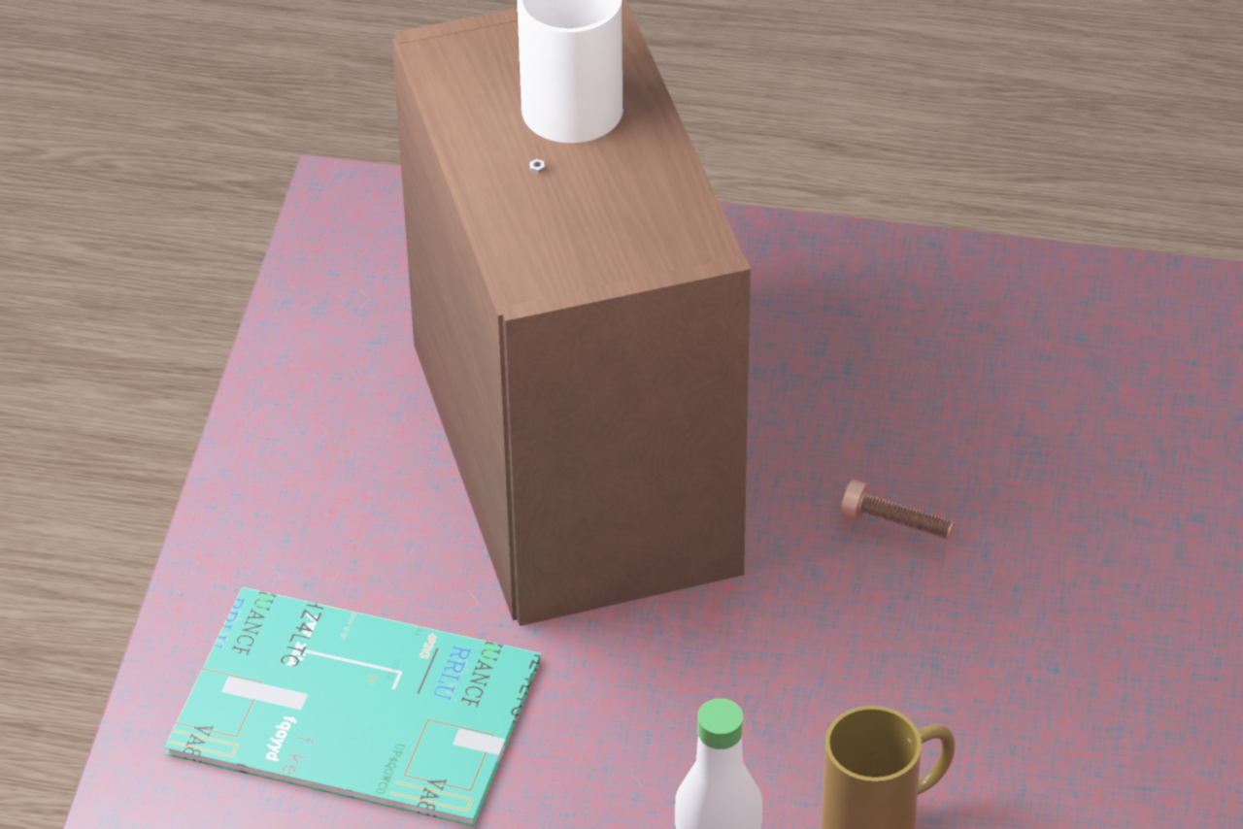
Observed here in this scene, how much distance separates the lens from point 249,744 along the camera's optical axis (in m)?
2.749

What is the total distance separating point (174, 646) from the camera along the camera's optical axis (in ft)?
9.279

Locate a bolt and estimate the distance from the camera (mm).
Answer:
(890, 511), 2889 mm

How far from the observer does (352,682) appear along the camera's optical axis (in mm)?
2789

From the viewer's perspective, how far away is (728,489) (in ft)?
9.173

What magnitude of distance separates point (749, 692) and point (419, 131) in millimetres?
491

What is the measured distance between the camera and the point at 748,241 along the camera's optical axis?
3134 mm

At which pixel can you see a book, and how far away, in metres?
(354, 706), 2.773 metres

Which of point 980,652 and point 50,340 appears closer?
point 980,652

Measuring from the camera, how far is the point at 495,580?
287.2cm

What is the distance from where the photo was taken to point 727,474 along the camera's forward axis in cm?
278.3

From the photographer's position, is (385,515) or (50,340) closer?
(385,515)

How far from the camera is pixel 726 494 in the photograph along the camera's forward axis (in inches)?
110.21

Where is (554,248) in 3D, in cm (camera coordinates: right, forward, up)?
(-4.8, 265.1, 11.9)

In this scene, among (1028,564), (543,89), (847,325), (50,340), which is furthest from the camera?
(50,340)

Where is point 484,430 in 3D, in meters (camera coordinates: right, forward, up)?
(-0.103, 2.779, -0.012)

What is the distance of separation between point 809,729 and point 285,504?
46.9 cm

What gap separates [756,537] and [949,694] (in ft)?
0.701

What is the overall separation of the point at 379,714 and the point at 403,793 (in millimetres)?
77
